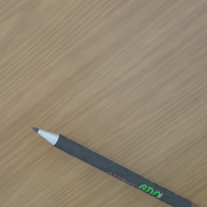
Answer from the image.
I want to know how far pixel <46, 168> is from the camera. (Unit: mm) No need to be exact. Spell it out.
One hundred sixty-two millimetres.
Estimate, in the real 3D scene, the distance from pixel <175, 79> to the pen at <122, 173>. (Unit: mm) No need to be exact. Spell it out.
Sixty-five millimetres.
In this picture, how far from the camera is the pen at <122, 173>? (Unit: mm) No need to be exact. Spell it out.
One hundred sixty-six millimetres.
what depth is pixel <51, 196> at
(Unit: mm) No need to be exact. Spell it out.
One hundred sixty-four millimetres.
